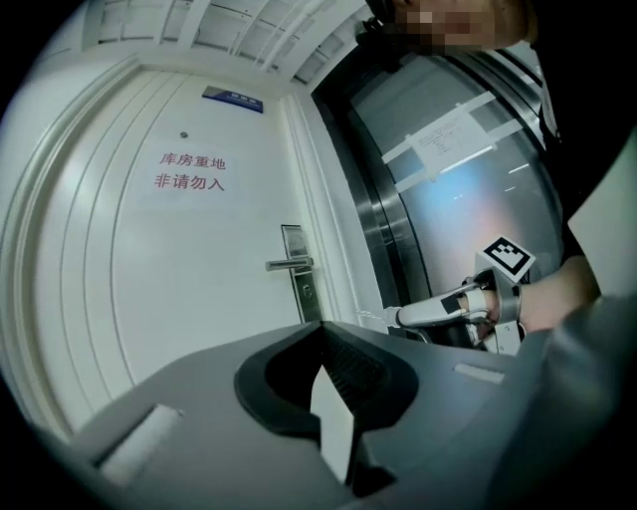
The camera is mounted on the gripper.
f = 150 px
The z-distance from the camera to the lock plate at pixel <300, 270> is 17 inches.
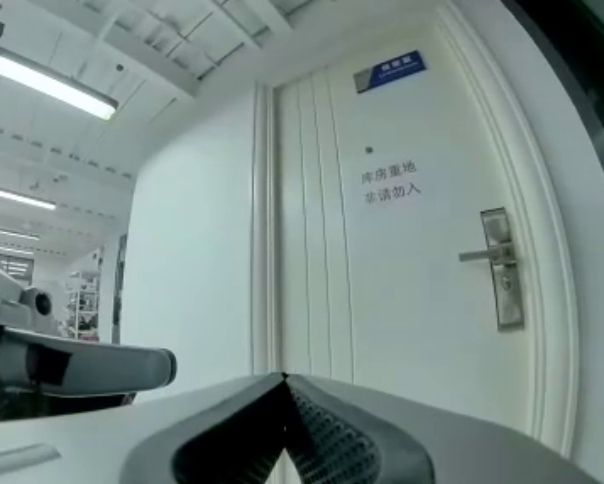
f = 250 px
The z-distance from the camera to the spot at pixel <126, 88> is 62 inches.
